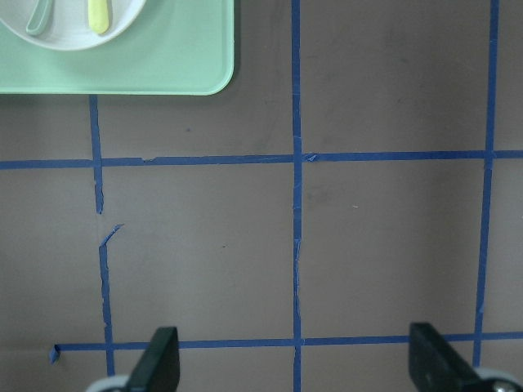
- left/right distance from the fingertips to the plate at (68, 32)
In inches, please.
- left 9.5 inches
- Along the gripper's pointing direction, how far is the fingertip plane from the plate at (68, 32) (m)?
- 0.302 metres
